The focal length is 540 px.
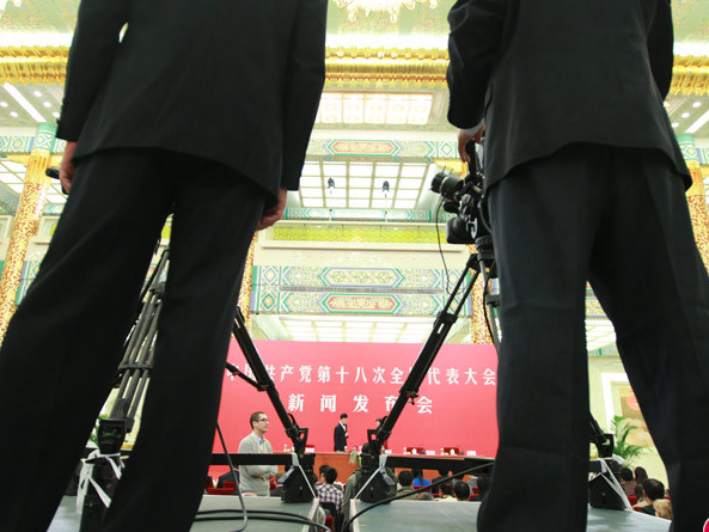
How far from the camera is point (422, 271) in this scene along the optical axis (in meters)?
9.62

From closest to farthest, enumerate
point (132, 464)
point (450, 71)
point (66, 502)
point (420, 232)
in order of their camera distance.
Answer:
point (132, 464)
point (450, 71)
point (66, 502)
point (420, 232)

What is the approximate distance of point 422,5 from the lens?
6.73 meters

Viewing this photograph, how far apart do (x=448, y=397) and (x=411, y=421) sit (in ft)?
2.18

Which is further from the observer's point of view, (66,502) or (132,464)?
(66,502)

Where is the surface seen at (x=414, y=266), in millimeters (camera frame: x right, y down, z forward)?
(1099, -12, 9887)

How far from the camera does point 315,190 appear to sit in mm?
11657

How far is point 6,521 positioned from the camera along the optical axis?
0.69m

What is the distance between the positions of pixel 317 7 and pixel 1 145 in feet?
34.5

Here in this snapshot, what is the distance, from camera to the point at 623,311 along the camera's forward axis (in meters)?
0.86

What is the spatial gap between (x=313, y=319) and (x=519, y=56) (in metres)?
11.4

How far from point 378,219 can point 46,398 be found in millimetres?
11897

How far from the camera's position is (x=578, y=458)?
0.72 metres

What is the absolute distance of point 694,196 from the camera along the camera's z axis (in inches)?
335

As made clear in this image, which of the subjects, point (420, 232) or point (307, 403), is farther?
point (420, 232)

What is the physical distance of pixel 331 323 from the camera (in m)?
12.8

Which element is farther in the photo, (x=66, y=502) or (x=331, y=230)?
(x=331, y=230)

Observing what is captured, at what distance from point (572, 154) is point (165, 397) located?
693 mm

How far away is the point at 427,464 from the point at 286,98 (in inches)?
64.4

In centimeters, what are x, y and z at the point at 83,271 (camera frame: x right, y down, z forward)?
(-37, 1, 75)

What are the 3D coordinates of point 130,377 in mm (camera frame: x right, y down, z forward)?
(-558, 276, 1368)

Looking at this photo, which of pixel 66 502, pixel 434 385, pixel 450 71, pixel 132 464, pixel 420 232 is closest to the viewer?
pixel 132 464

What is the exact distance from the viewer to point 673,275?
2.59ft
